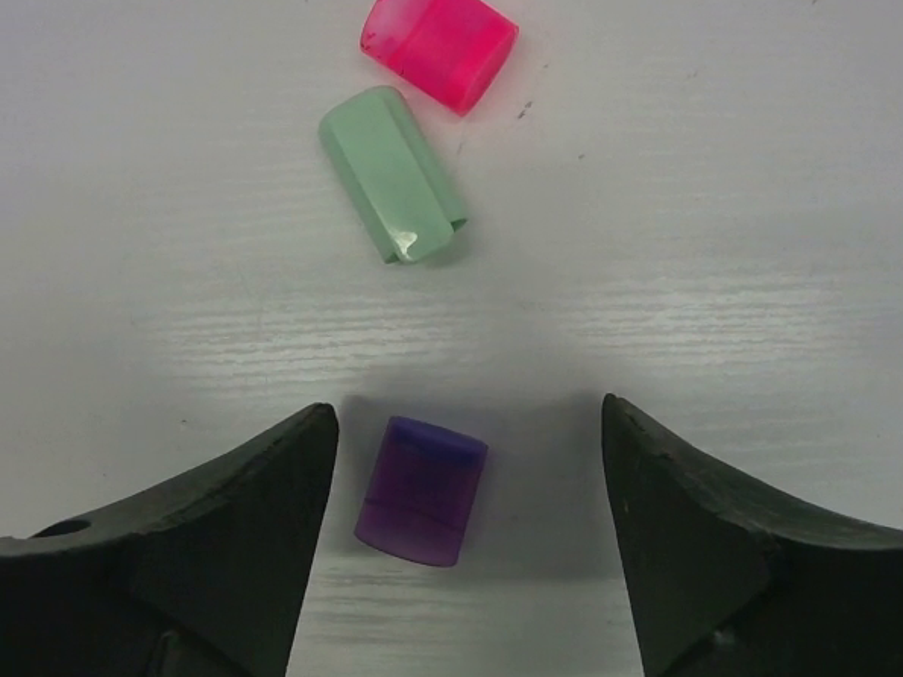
Are the gripper and the green cap at pixel (405, 199) aligned to within 0.02 meters? Write 1 for yes and 0 for no.
0
In the direction the fingers point, how far is the pink cap at pixel (430, 29) ahead of the jaws (metres)? No need to be exact.
0.07
my fingertips and the purple cap at pixel (422, 484): how far apart (metres)? No need to be exact.
0.02
Project the fingertip-to-green cap at pixel (405, 199) vector onto the approach axis: how long is it (metres)? No need to be exact.
0.03
